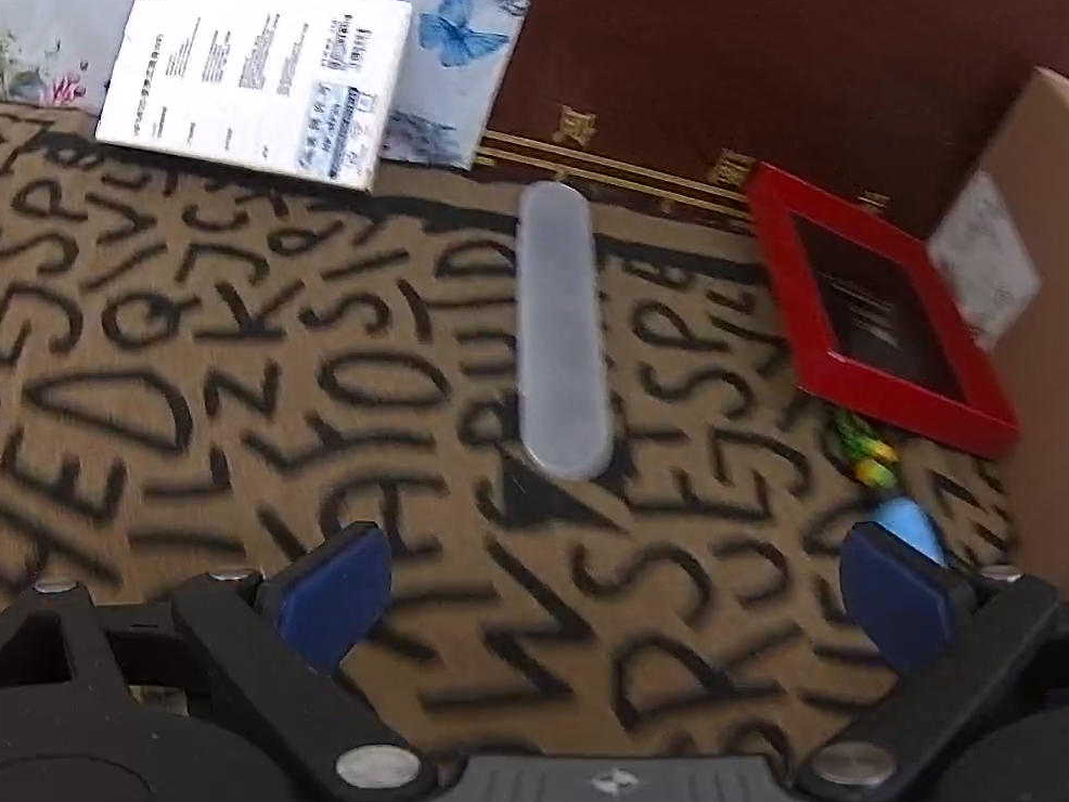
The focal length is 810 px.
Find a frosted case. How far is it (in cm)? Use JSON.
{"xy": [559, 328], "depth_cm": 27.7}
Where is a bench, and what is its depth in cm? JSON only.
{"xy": [84, 426], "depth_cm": 19.9}
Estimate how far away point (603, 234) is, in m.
0.33
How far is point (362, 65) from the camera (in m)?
0.28
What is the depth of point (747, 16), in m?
0.31
